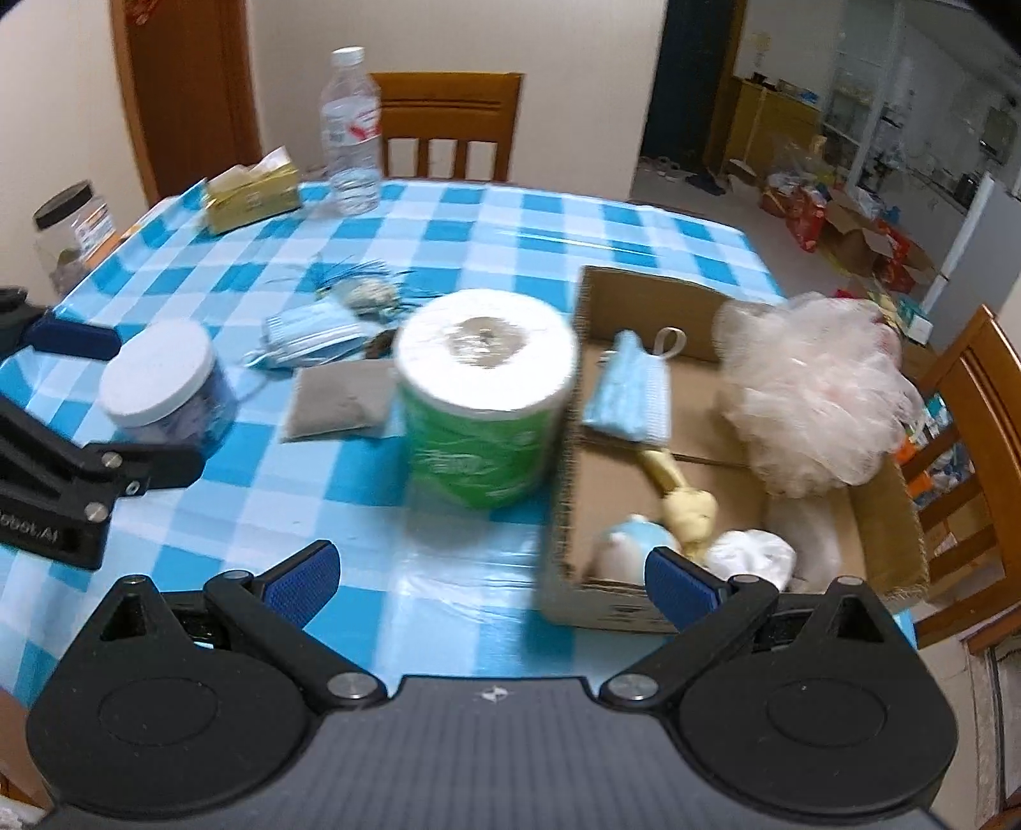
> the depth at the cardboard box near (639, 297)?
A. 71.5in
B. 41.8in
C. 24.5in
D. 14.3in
D
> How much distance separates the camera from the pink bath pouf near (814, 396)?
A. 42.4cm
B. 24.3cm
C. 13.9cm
B
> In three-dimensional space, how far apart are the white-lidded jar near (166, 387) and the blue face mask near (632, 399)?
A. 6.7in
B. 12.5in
B
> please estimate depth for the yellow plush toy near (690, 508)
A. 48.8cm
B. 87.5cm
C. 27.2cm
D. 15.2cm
C
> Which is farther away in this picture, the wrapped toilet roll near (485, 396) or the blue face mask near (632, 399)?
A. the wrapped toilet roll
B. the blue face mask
B
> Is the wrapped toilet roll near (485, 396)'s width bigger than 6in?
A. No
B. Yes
A
